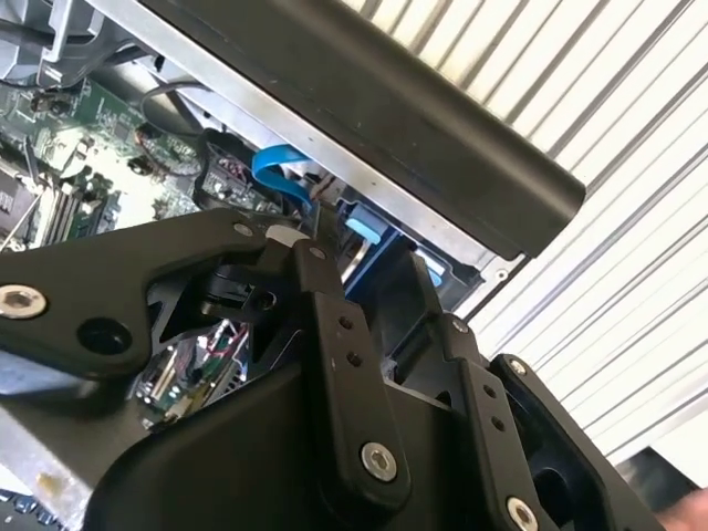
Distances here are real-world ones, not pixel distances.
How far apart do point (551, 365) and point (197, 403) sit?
0.334m

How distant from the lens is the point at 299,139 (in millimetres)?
162

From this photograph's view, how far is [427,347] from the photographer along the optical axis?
0.412 feet

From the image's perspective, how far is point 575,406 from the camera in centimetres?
39.5

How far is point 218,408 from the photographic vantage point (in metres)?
0.069

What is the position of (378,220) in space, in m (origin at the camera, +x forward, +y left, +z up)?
(0.187, -0.011, 0.018)

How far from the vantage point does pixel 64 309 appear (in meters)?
0.068

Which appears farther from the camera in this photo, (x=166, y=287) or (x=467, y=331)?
(x=467, y=331)

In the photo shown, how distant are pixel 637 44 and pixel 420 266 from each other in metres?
0.237

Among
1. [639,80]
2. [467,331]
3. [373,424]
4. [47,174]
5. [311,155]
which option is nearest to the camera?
[373,424]

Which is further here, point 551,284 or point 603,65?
point 551,284

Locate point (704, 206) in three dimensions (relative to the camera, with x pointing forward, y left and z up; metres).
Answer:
(0.302, -0.246, 0.040)

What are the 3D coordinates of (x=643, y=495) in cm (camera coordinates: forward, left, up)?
(62.2, -41.8, -33.2)

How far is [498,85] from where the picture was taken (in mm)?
297

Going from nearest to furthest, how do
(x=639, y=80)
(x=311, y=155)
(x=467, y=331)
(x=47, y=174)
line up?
(x=467, y=331) < (x=311, y=155) < (x=639, y=80) < (x=47, y=174)

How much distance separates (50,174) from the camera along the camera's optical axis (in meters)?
0.360

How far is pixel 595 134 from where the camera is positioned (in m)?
0.299

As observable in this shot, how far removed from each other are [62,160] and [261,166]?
0.267 metres

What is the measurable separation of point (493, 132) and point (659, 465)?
0.643 meters

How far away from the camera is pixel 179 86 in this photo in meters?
0.230

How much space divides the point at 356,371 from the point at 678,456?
62.7 centimetres

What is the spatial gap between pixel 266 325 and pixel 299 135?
0.253ft

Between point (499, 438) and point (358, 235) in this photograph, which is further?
point (358, 235)
